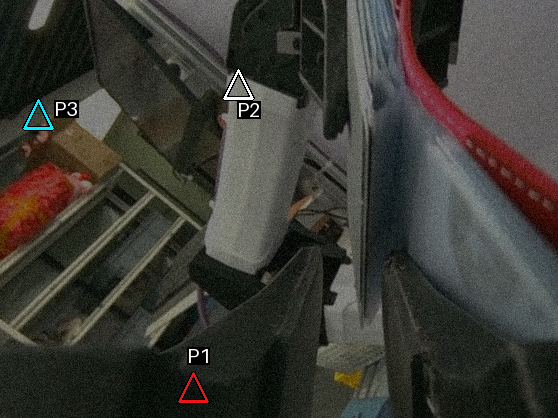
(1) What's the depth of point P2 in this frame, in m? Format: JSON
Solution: {"estimate_m": 0.35}
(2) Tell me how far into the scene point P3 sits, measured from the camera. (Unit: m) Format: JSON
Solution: {"estimate_m": 4.48}
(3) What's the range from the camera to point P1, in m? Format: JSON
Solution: {"estimate_m": 0.04}
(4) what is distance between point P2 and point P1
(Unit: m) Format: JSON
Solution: {"estimate_m": 0.32}
